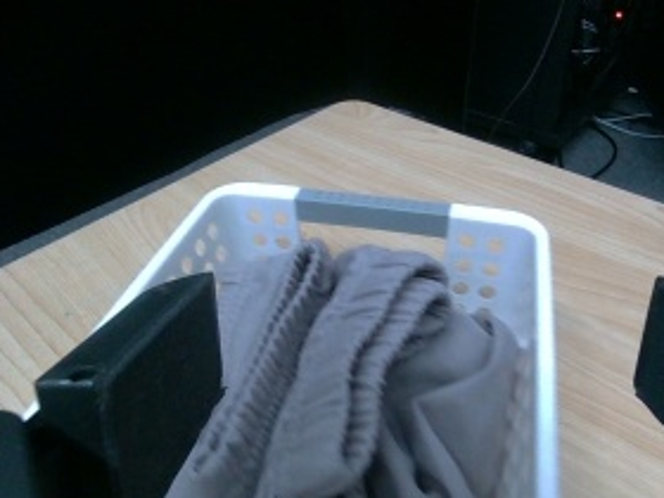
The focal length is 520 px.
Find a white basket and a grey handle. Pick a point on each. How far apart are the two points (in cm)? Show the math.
White basket: pixel (243, 226), depth ≈ 28.0 cm
Grey handle: pixel (349, 209), depth ≈ 26.2 cm
Offset across the image ≈ 5.9 cm
Depth offset = 28.0 - 26.2 = 1.8 cm
Total distance = √(offset across the image² + depth offset²) = √(5.9² + 1.8²) = 6.2 cm
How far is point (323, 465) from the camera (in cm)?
14.0
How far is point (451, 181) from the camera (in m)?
0.414
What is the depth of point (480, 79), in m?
1.347
